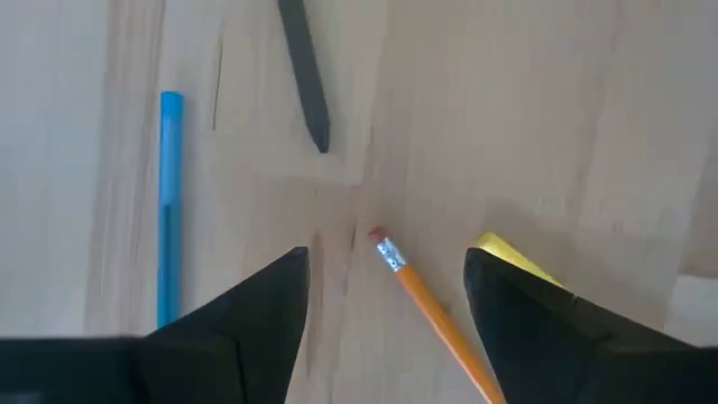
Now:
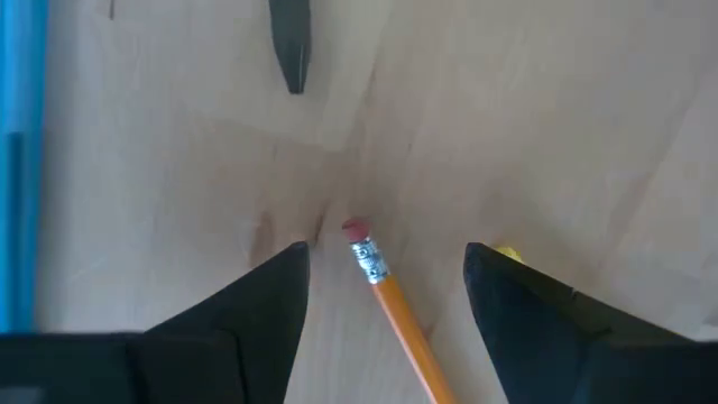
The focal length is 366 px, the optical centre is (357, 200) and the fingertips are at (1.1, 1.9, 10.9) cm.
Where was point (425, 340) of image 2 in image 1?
[446, 315]
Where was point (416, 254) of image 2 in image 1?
[427, 248]
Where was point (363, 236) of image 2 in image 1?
[382, 238]
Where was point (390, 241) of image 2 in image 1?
[404, 240]
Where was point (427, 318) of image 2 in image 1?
[445, 297]
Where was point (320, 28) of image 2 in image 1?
[333, 111]
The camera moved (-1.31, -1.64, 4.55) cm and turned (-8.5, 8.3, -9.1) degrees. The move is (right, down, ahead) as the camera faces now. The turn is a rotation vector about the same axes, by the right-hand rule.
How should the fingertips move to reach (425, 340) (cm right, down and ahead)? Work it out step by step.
Same point in image 1: (446, 315)
Lens distortion: small
Without the rotation = (446, 315) rotated by (8.5, -8.3, 9.1) degrees = (375, 264)
Disparity in y = 264 − 340 = -76 px
Pixels from centre = 264 − 200 = 64 px
Depth = (focal length × move down − pixels from centre × move ahead) ÷ disparity = (366 × (-1.64) − 64 × 4.55) ÷ (-76) = (-600.24 − 291.2) ÷ (-76) = -891.44 ÷ (-76) = 11.7 cm
Right of the camera = (x − centre x) × depth ÷ focal length = (425 − 357) × 11.7 ÷ 366 = 2.2 cm
Down from the camera = (y − centre y) × depth ÷ focal length = (340 − 200) × 11.7 ÷ 366 = 4.5 cm
From the fingertips = (right, down, depth) − fingertips = (2.2, 4.5, 11.7) − (1.1, 1.9, 10.9) = (1.1, 2.6, 0.8) cm
Would closing now pinch that exact spot? no
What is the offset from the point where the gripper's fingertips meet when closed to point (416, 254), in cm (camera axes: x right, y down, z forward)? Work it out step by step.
Same point in image 1: (427, 248)
Lens distortion: small
Without the rotation = (427, 248) rotated by (8.5, -8.3, 9.1) degrees = (369, 199)
Disparity in y = 199 − 254 = -55 px
Pixels from centre = 199 − 200 = -1 px
Depth = (focal length × move down − pixels from centre × move ahead) ÷ disparity = (366 × (-1.64) − (-1) × 4.55) ÷ (-55) = (-600.24 − (-4.55)) ÷ (-55) = -595.69 ÷ (-55) = 10.8 cm
Right of the camera = (x − centre x) × depth ÷ focal length = (416 − 357) × 10.8 ÷ 366 = 1.7 cm
Down from the camera = (y − centre y) × depth ÷ focal length = (254 − 200) × 10.8 ÷ 366 = 1.6 cm
From the fingertips = (right, down, depth) − fingertips = (1.7, 1.6, 10.8) − (1.1, 1.9, 10.9) = (0.6, -0.3, -0.1) cm
Would closing now pinch that exact spot? yes
